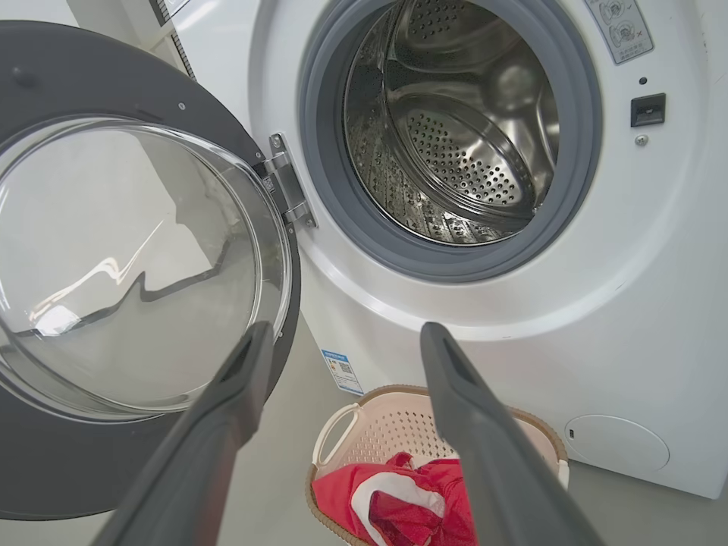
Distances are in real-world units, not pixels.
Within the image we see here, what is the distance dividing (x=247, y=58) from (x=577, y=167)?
339 mm

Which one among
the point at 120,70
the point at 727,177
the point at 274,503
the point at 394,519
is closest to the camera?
the point at 727,177

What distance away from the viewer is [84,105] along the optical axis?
0.29 m

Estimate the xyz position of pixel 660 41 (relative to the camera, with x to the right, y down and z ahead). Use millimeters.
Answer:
(193, -151, 244)

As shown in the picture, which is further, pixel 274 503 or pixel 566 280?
pixel 274 503

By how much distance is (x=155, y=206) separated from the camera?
0.34 meters

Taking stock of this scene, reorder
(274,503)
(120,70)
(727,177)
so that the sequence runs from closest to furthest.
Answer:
(727,177) < (120,70) < (274,503)

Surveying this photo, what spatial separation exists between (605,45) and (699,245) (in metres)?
0.16

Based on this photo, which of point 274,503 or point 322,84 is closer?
point 322,84

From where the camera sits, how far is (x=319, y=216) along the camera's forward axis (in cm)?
49.7

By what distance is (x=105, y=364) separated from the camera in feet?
1.00

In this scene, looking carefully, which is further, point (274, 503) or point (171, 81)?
point (274, 503)

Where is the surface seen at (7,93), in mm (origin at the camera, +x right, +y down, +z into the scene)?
(-267, -135, 246)

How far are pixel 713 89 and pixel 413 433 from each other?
48.3cm

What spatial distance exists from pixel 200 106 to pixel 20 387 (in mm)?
301

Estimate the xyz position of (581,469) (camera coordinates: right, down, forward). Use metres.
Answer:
(0.270, 0.245, 0.472)

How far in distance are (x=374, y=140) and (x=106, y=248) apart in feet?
1.33

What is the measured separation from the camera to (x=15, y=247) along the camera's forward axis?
25.5 centimetres

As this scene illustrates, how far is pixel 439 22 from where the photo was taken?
0.53 meters

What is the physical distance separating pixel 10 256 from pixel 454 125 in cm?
58.2

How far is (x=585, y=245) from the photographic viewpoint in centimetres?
34.1

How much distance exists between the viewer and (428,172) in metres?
0.64

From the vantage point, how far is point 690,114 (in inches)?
9.91
